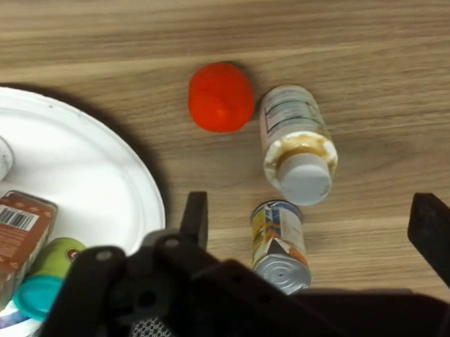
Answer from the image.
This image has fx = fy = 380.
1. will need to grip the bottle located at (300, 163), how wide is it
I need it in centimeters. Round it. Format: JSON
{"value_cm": 4}
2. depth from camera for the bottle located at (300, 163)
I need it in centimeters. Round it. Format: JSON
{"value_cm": 20}
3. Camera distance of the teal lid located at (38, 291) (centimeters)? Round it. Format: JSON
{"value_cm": 30}
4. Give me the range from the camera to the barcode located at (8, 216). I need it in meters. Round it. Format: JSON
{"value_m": 0.29}
